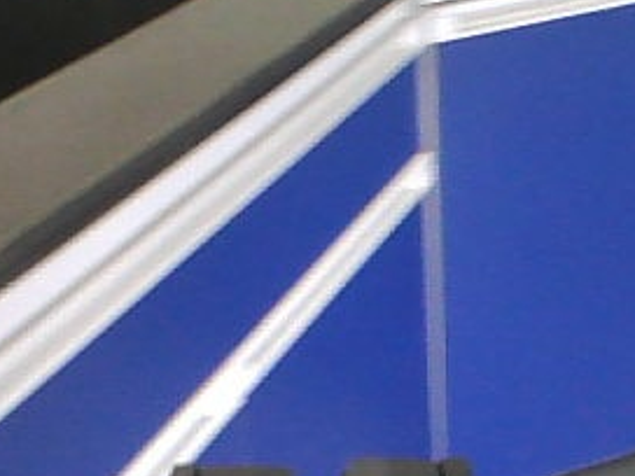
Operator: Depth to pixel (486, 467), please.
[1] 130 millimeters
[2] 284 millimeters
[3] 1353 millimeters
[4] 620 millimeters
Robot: 3
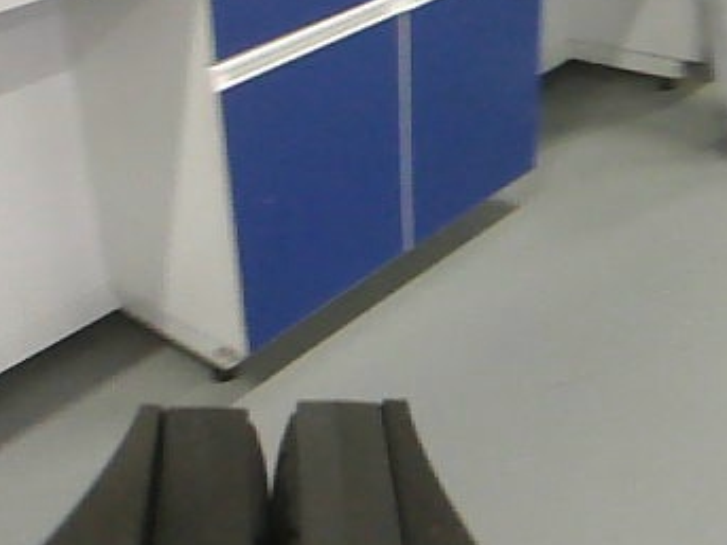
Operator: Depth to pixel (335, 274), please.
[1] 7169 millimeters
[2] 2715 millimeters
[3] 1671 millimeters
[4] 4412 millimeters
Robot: 3
